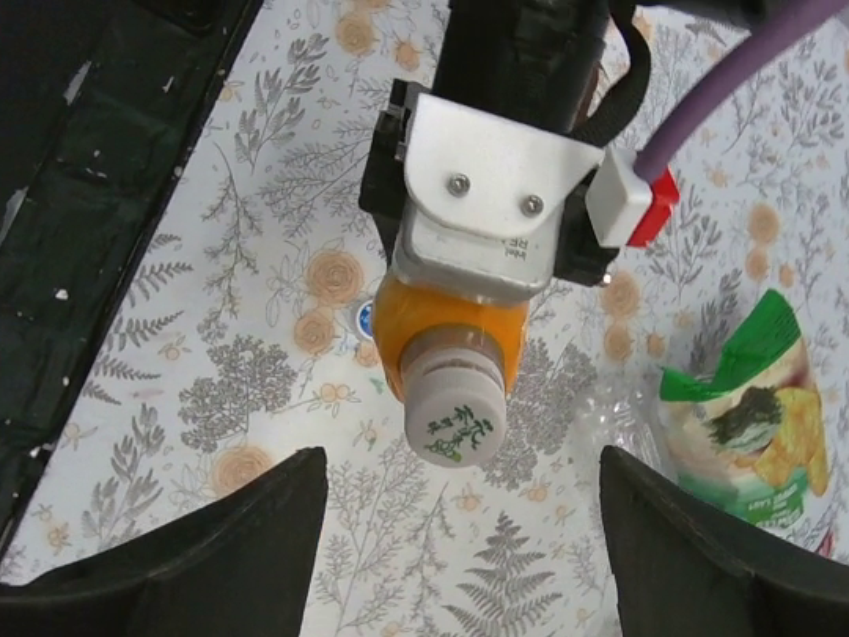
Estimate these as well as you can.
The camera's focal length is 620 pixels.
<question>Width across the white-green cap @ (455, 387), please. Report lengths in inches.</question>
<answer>approx. 1.1 inches</answer>
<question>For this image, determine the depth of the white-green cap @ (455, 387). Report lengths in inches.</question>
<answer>approx. 6.8 inches</answer>
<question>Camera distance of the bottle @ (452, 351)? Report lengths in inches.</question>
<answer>approx. 7.1 inches</answer>
